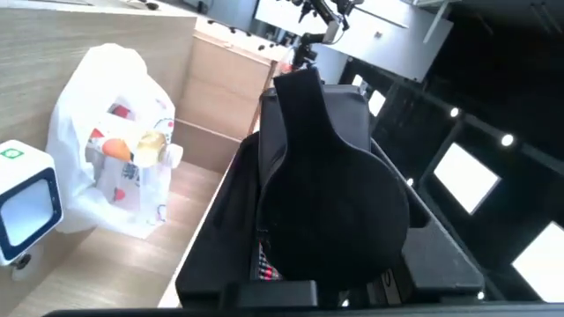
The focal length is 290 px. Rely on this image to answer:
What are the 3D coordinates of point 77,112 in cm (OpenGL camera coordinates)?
(-27.1, 5.8, -38.1)

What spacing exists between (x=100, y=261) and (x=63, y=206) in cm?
20.1

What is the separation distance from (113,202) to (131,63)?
0.293 meters

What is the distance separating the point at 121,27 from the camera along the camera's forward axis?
1.588 feet

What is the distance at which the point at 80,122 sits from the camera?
38.0 centimetres

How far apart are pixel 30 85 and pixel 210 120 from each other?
0.609 m

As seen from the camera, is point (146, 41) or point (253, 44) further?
point (253, 44)

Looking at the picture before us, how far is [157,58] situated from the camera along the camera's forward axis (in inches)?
25.94

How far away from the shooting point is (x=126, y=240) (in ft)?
2.105

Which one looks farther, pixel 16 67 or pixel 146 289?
pixel 146 289

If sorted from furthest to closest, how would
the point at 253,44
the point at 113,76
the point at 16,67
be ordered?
the point at 253,44, the point at 113,76, the point at 16,67

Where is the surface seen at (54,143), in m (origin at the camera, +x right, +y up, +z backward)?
(-0.309, 0.016, -0.389)

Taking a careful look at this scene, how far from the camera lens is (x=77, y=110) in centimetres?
38.2

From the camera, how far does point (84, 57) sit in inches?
16.69

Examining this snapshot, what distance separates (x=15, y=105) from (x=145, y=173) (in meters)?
0.248

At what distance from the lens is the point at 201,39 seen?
870 mm

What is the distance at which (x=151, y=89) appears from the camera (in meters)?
0.488

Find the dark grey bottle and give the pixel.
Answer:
(323, 184)
